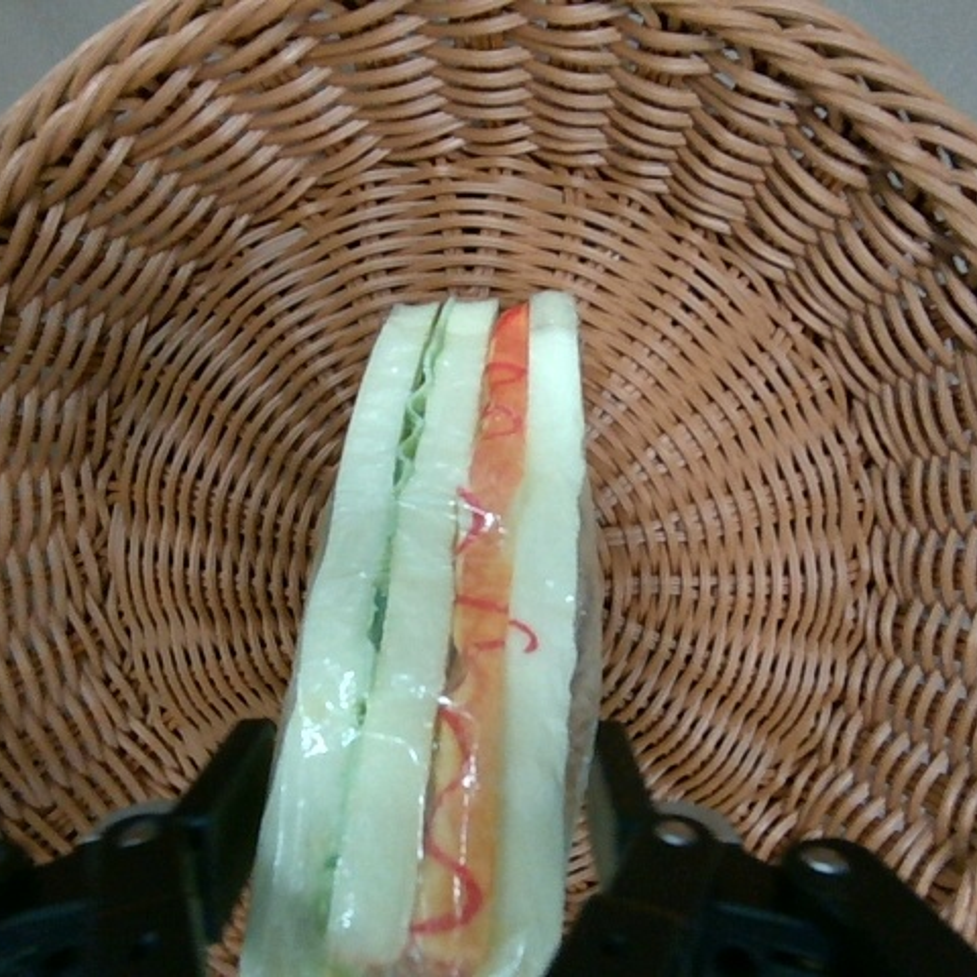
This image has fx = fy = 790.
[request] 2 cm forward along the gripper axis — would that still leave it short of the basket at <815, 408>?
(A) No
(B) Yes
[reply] B
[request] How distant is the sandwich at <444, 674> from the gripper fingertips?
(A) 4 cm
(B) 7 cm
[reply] A
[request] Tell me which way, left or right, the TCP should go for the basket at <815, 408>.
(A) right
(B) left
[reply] A
